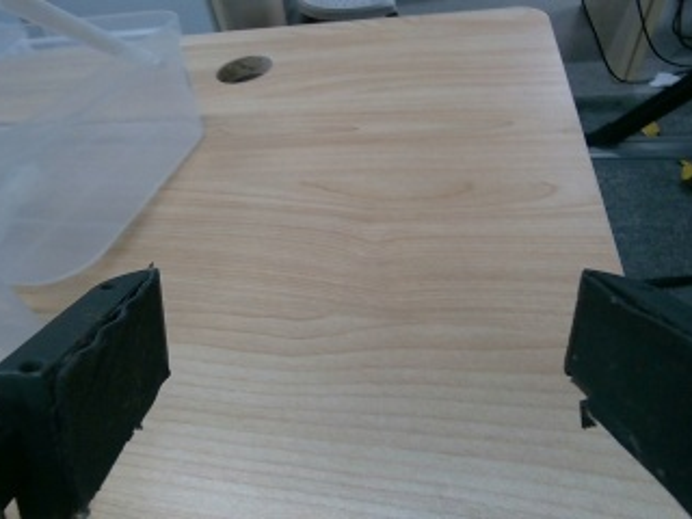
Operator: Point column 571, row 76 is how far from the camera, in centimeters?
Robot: Point column 571, row 76 sits 154.1 cm from the camera.
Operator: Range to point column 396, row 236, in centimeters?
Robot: The camera is separated from point column 396, row 236 by 24.7 cm.
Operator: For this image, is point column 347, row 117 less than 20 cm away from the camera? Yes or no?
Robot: no
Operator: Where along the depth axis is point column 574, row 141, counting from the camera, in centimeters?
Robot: From where the picture was taken, point column 574, row 141 is about 28.3 cm away.
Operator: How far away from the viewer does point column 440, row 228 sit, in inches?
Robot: From the viewpoint of this photo, point column 440, row 228 is 9.7 in away.
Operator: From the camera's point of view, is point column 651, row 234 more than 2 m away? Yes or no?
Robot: no
